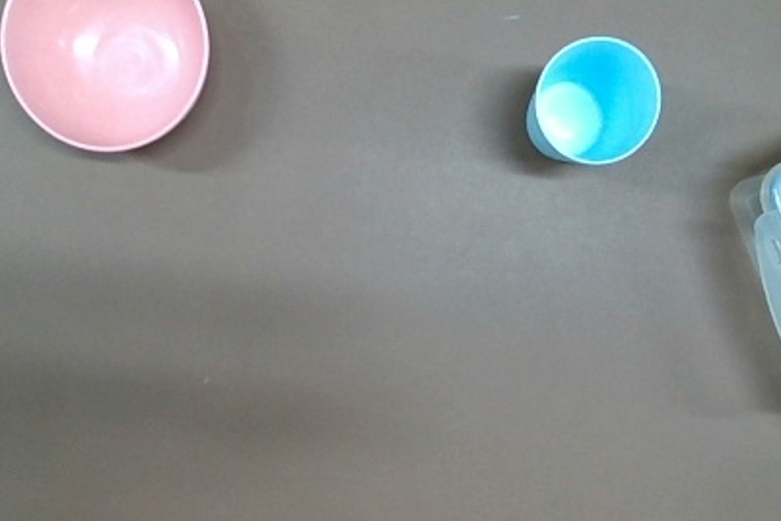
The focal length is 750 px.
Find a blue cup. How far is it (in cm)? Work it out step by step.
Location: (595, 105)
Endpoints: (593, 37), (593, 164)
Size in pixels = 164 - 37 = 127 px
True size ≈ 8.2 cm
Distance = focal length · true size / size in pixels = 750 · 8.2 / 127 = 48.4 cm
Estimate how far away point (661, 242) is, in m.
0.539
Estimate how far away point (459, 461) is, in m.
0.560
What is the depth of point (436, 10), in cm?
52.1
